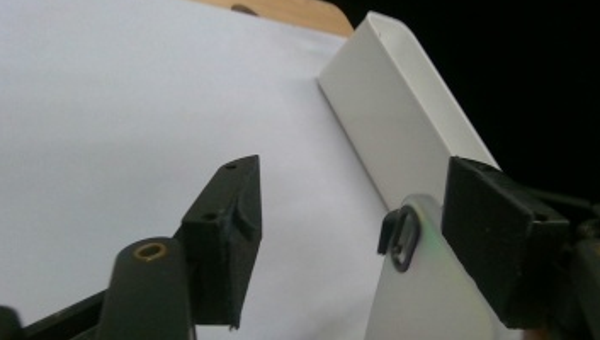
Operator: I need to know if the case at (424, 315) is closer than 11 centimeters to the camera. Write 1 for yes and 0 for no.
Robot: 0
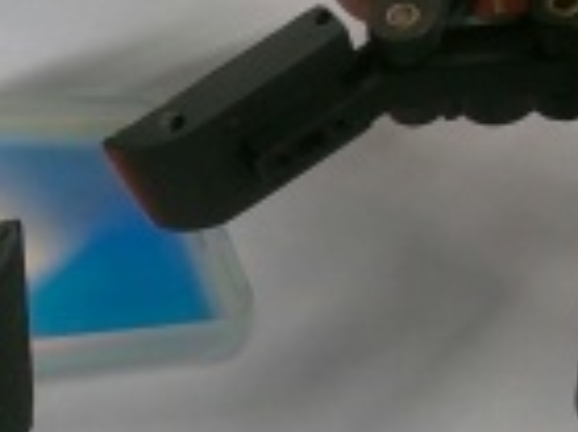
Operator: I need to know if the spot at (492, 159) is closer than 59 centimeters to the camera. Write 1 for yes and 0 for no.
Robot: 1
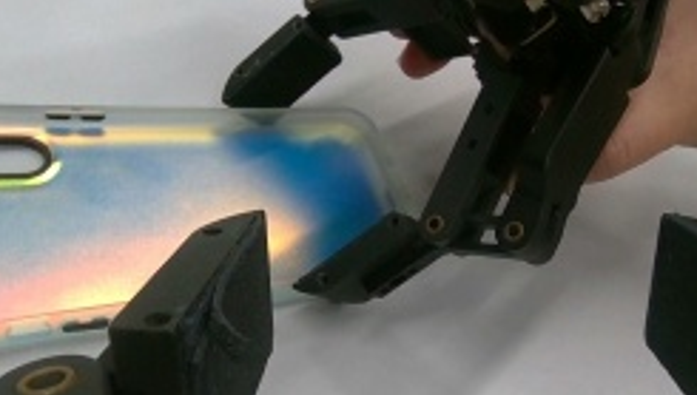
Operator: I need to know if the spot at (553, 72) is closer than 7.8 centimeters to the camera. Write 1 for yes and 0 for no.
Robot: 0
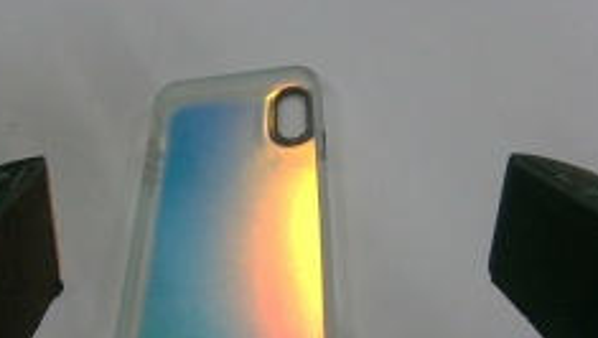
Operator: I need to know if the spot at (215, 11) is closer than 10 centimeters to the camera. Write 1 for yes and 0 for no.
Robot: 0
